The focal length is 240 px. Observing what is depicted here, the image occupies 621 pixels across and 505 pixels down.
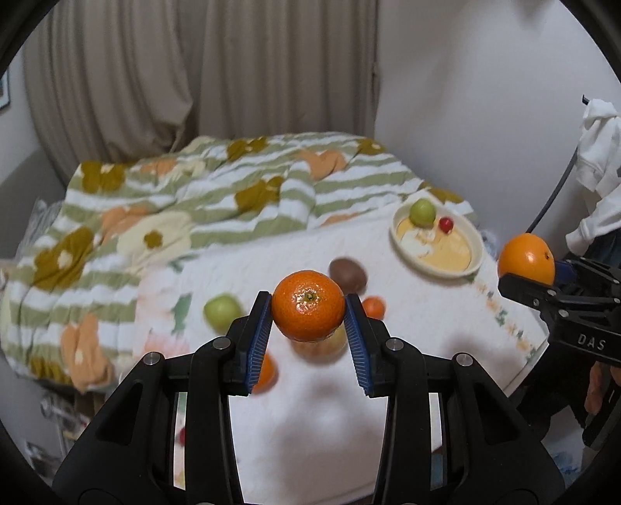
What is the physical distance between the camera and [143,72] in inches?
29.43

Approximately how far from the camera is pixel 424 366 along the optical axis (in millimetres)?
62

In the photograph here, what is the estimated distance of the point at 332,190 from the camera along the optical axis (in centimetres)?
90.3

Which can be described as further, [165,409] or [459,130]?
[459,130]

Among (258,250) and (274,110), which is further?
(274,110)

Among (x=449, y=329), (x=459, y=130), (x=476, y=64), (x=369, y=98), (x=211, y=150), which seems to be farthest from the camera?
(x=369, y=98)

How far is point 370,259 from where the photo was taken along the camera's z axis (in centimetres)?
39.7

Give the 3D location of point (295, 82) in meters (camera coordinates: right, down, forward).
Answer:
(-0.081, -0.913, 1.197)

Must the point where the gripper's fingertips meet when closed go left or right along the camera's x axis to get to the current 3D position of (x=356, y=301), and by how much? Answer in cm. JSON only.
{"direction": "right", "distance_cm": 2.2}

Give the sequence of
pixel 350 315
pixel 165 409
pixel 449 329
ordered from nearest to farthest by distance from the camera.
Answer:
pixel 165 409
pixel 350 315
pixel 449 329

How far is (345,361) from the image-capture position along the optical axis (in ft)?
0.889

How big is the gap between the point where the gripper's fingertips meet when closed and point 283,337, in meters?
0.192

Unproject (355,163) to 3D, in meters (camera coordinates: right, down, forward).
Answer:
(0.205, -0.329, 1.025)

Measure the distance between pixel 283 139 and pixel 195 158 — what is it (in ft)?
1.585

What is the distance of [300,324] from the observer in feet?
0.326

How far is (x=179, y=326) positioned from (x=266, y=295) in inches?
10.50

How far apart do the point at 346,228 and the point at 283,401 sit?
0.319m

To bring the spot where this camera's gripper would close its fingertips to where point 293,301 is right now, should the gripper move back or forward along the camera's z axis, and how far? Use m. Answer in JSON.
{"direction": "back", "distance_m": 0.028}

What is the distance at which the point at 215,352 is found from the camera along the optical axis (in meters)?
0.070

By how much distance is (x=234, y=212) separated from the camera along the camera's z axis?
755mm

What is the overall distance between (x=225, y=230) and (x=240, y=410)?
561 millimetres

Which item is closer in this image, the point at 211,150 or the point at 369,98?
the point at 211,150

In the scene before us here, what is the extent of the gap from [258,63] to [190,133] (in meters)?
0.559

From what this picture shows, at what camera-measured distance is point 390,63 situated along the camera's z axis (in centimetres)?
103.9

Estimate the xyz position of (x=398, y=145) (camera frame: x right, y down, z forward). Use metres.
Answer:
(0.511, -0.533, 1.246)

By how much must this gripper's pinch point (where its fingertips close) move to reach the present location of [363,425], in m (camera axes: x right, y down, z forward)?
(0.061, 0.181, 0.076)

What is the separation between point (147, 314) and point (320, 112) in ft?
4.825
